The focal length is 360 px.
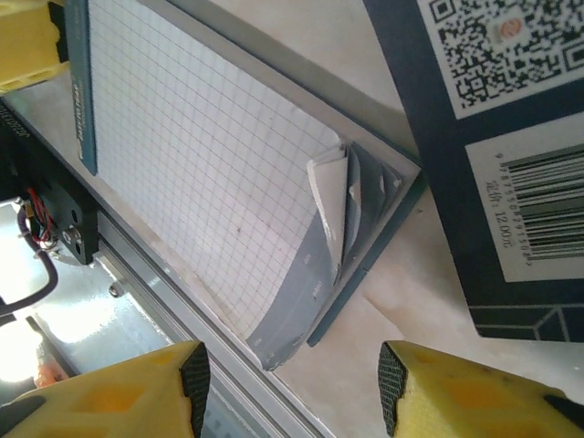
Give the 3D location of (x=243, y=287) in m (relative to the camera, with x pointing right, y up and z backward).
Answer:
(-0.020, -0.026, -0.145)

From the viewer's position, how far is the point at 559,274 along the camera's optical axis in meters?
0.076

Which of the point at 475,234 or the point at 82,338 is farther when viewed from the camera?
the point at 82,338

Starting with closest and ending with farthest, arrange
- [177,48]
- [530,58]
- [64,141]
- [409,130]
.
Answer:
[530,58] → [409,130] → [177,48] → [64,141]

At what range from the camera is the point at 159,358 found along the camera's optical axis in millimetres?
80

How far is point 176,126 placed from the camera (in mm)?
129

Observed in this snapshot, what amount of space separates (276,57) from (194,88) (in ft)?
0.094

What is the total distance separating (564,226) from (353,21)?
0.067 metres

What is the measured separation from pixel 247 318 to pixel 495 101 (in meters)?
0.121

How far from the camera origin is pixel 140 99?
0.135 m

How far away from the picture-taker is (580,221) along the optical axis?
7.0cm

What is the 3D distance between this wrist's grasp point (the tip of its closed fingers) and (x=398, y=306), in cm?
4.2

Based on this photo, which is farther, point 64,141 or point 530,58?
point 64,141

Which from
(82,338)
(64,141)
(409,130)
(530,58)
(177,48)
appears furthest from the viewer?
(82,338)

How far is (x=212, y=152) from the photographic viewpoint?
0.403 feet

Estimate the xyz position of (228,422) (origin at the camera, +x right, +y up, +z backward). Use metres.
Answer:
(-0.044, -0.137, -0.245)

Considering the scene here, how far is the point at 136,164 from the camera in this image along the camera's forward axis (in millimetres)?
156

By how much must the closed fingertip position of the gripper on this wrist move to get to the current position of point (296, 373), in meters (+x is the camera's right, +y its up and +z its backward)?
(0.001, -0.036, -0.077)

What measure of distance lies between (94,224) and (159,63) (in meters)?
0.164

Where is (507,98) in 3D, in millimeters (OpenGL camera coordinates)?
(41, 24, -68)

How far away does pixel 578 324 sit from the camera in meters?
0.078

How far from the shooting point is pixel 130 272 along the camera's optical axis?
0.249 meters

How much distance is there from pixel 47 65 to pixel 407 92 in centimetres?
15.6

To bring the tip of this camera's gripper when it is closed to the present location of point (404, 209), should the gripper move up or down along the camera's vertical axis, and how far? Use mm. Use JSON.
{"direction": "up", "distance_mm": 39}

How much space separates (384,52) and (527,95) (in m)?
0.029

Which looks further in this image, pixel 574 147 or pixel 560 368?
pixel 560 368

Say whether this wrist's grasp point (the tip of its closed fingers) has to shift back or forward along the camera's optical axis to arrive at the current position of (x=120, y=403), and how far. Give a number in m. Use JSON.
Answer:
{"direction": "back", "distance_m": 0.023}
